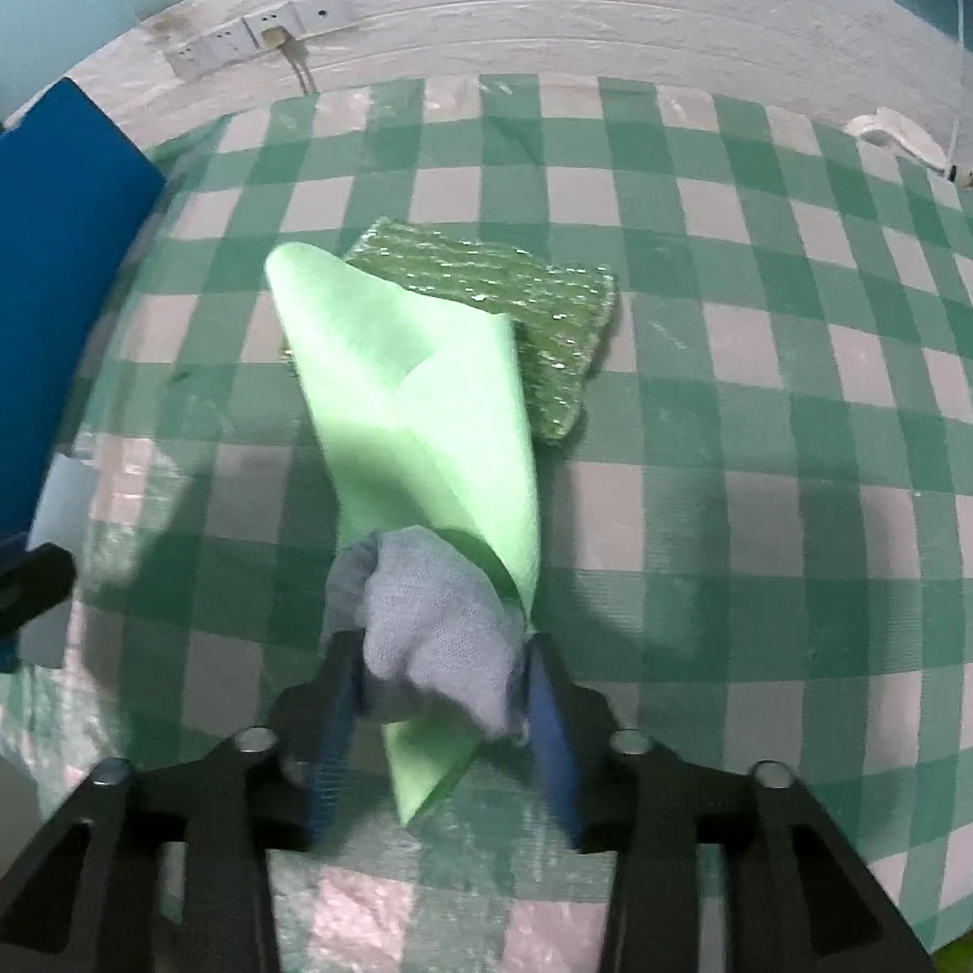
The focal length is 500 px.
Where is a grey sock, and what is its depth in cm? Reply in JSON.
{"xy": [437, 639], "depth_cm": 11.0}
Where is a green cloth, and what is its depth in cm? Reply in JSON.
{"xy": [413, 404], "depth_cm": 13.8}
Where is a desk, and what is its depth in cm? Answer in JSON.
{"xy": [784, 485], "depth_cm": 14.4}
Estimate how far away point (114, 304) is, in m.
0.20
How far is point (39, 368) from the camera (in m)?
0.18
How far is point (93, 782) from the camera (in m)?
0.06
